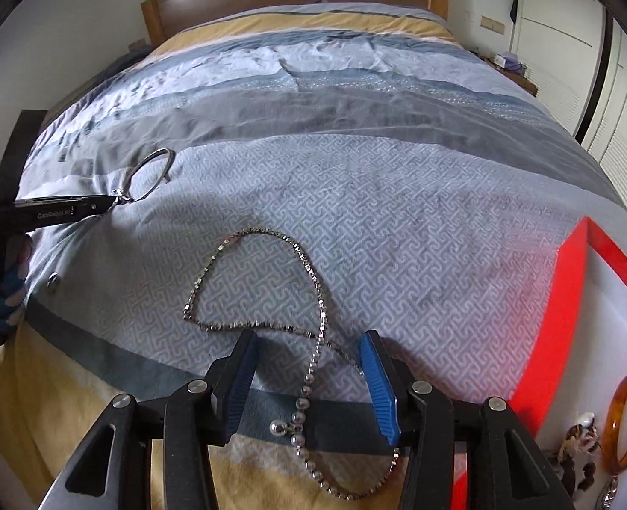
- Where along the depth axis is the spot at (x=473, y=136), counting from the camera? Answer in a sentence.
- In this image, the depth of the spot at (x=473, y=136) is roughly 20.1 centimetres.
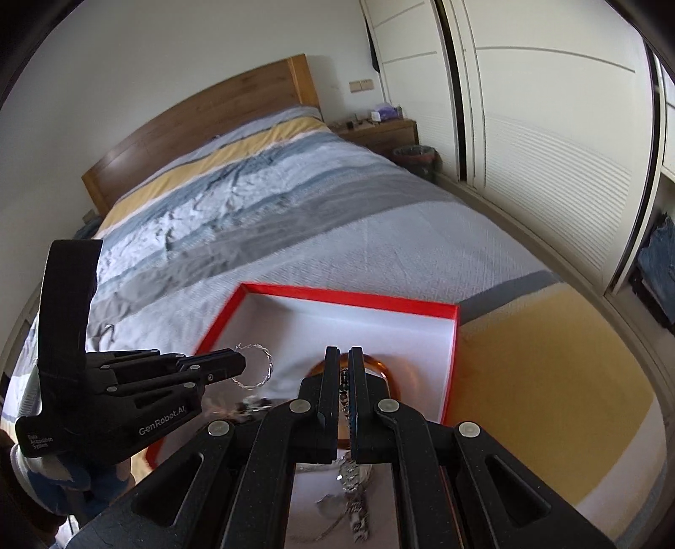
- Where along the depth axis is the spot at (x=330, y=100), counting from the camera? Answer in a sentence.
- In this image, the depth of the spot at (x=330, y=100) is roughly 145.2 centimetres.
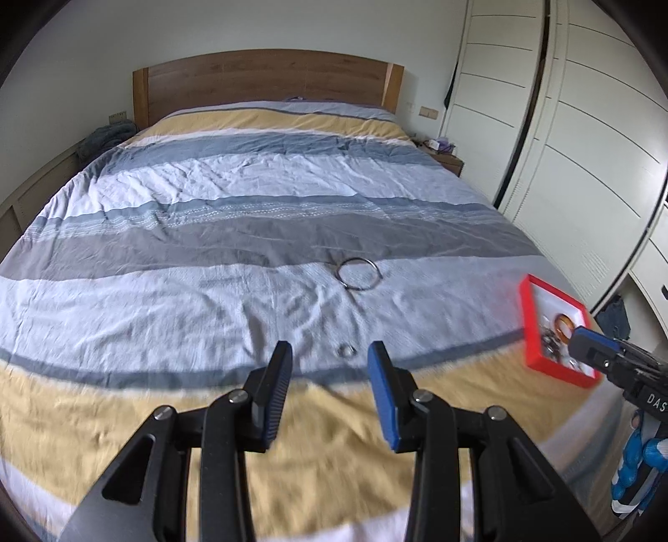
- Where along the depth axis is the spot at (x=413, y=222), counting from the camera? Answer in a sentence.
- In this image, the depth of the spot at (x=413, y=222) is roughly 55.1 centimetres.
